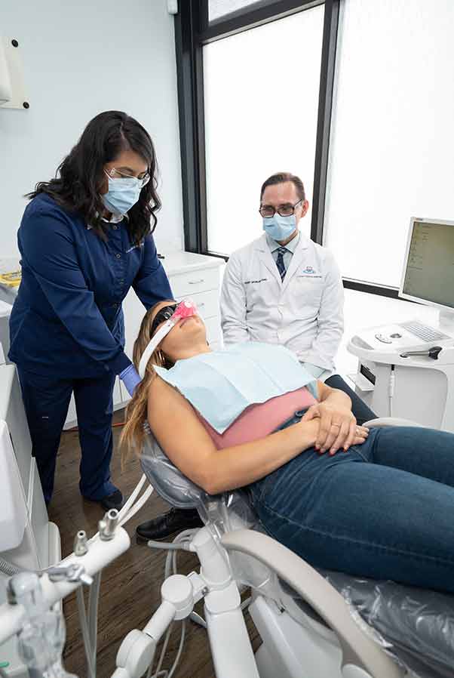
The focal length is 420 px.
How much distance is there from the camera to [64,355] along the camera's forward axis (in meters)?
1.41

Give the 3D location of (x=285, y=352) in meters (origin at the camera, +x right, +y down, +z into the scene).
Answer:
(0.17, 0.04, 1.20)

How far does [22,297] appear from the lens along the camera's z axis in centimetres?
140

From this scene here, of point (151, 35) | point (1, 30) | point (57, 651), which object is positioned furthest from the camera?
point (151, 35)

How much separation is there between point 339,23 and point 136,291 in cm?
184

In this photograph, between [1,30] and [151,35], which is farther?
[151,35]

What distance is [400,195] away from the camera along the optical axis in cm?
215

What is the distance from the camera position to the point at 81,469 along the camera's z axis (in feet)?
5.74

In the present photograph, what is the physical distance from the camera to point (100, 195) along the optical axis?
4.11 ft

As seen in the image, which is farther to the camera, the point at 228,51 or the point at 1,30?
the point at 228,51

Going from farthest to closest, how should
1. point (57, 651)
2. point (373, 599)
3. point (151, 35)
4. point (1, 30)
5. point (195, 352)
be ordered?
point (151, 35) > point (1, 30) > point (195, 352) > point (373, 599) > point (57, 651)

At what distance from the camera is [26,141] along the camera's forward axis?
2270 mm

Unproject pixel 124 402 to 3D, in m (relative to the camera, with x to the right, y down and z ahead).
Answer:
(-0.62, 0.38, 2.52)

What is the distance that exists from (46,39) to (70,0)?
10.8 inches

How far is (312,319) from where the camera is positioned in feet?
5.69

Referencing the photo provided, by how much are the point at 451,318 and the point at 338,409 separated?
105cm

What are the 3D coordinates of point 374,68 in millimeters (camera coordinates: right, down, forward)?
(741, -1359, 2109)

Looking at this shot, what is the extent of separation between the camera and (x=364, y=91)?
2174 millimetres

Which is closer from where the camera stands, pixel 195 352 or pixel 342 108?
pixel 195 352

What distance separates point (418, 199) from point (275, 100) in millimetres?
1151

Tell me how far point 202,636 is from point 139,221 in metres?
1.32

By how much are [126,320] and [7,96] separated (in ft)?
4.00

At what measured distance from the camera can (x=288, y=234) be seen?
165 cm
